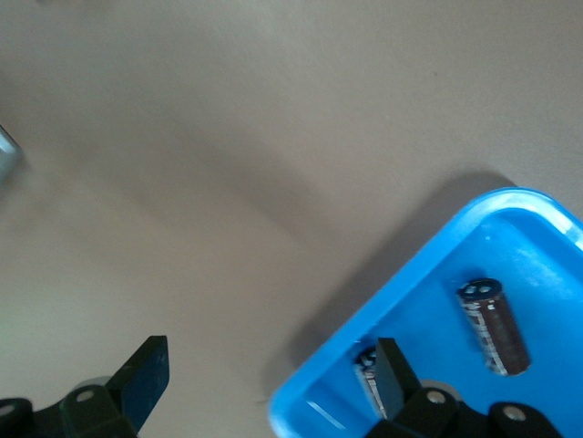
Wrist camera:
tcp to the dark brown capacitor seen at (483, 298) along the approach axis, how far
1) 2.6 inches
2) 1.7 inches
1

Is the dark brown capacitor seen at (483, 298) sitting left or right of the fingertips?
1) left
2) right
2

